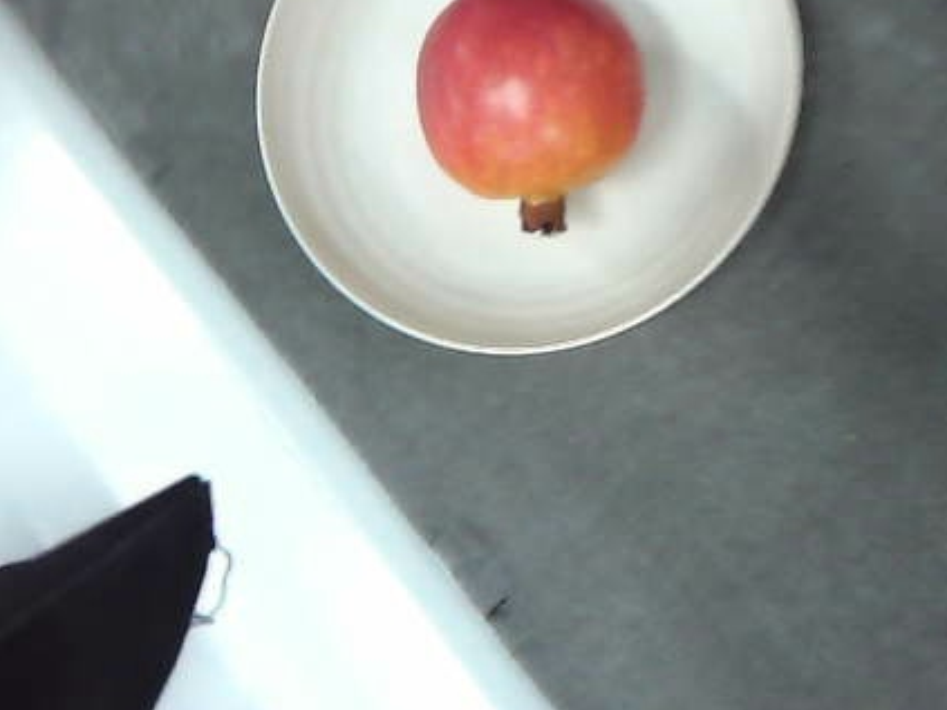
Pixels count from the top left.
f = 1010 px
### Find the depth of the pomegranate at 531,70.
12.4 inches

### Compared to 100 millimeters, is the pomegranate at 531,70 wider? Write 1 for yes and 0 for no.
0

